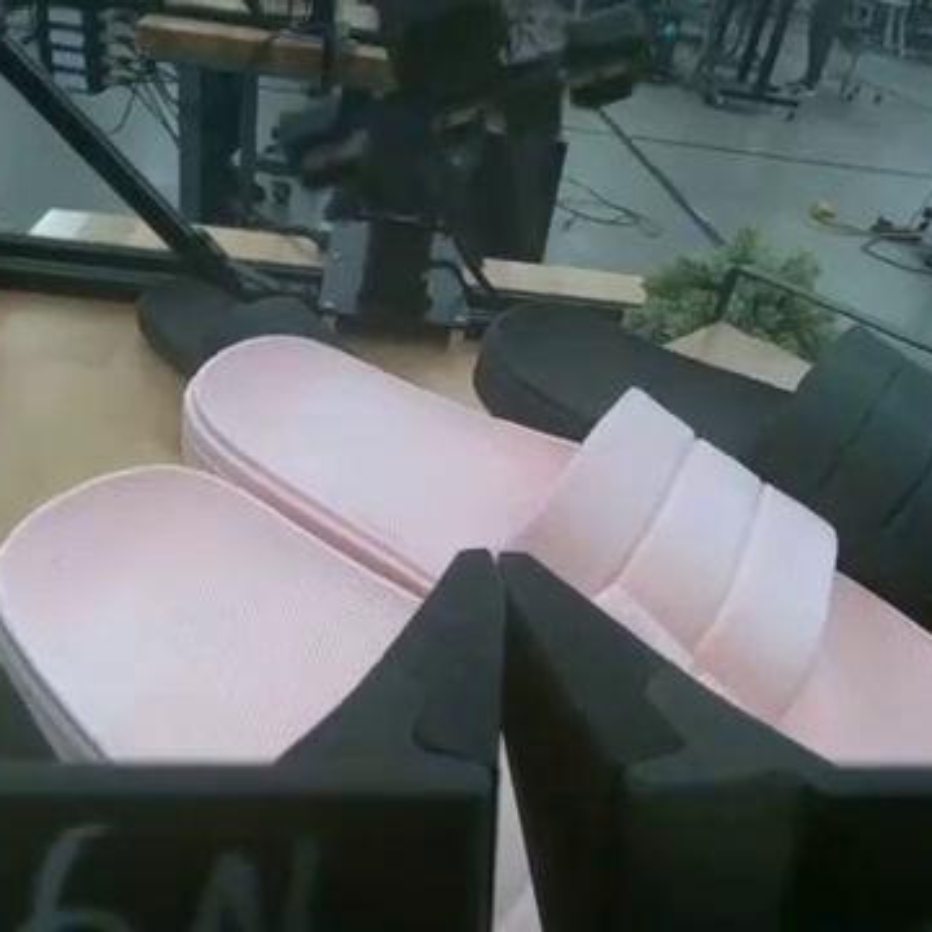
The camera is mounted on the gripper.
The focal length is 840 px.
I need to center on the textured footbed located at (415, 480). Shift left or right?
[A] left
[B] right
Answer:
[A]
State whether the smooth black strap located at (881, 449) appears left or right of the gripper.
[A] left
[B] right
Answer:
[B]
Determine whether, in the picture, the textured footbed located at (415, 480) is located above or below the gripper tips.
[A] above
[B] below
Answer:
[A]
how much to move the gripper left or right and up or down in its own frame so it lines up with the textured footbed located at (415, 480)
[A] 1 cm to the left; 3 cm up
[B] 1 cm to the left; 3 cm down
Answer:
[B]
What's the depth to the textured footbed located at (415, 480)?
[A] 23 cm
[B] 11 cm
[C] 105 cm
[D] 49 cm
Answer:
[A]
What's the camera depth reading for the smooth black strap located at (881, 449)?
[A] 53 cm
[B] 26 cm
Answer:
[B]
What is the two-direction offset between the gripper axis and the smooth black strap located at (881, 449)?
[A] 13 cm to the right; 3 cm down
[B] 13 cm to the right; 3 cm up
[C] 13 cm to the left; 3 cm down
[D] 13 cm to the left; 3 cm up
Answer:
[A]
